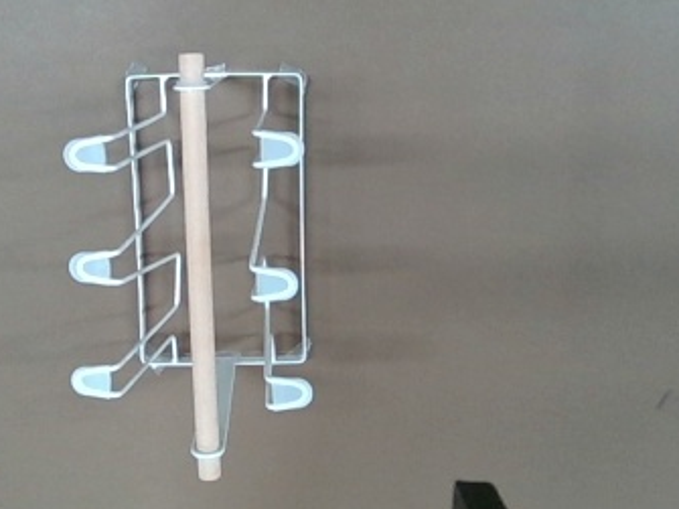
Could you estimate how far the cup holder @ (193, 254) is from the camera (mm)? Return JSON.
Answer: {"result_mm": 433}
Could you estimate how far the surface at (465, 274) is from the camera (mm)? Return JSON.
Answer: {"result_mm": 635}
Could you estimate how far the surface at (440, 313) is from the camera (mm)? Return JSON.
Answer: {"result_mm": 641}
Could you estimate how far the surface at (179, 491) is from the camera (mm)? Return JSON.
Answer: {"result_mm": 664}
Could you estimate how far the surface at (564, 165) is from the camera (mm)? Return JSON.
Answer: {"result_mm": 619}
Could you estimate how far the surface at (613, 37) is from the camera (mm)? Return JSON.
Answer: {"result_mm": 598}
